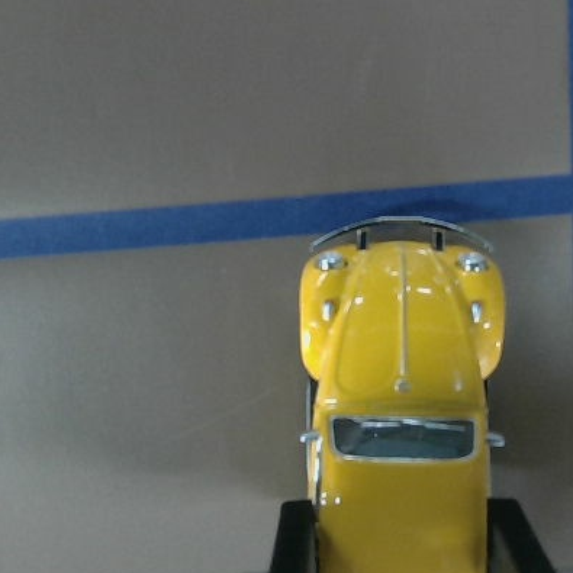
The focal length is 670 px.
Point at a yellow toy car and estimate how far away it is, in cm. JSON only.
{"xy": [402, 295], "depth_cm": 14.8}
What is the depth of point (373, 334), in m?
0.146
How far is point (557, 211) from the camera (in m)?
0.174
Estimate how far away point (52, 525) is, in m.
0.187
